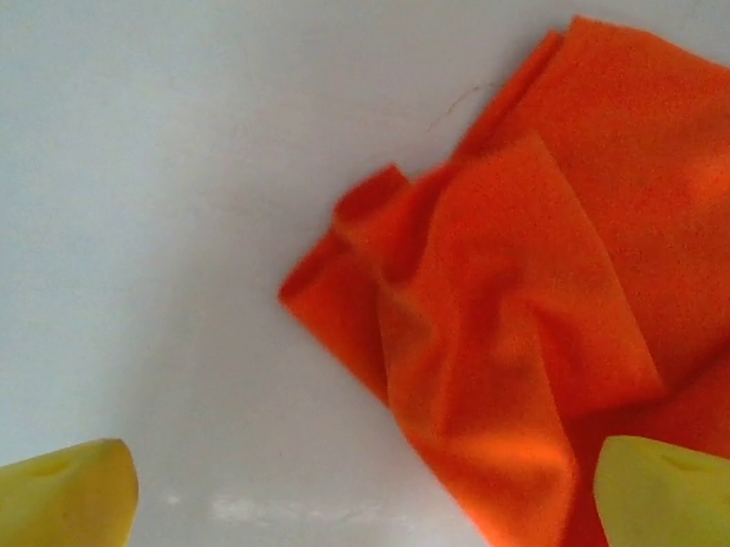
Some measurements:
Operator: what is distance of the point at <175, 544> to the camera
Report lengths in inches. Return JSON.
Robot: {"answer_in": 8.6}
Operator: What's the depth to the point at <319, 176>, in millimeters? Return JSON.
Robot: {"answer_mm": 212}
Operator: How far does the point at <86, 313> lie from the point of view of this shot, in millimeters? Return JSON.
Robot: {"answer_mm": 202}
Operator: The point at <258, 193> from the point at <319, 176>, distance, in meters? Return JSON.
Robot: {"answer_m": 0.024}
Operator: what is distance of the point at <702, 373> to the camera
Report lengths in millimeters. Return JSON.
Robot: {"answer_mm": 236}
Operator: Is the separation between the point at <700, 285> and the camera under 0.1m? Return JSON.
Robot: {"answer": false}
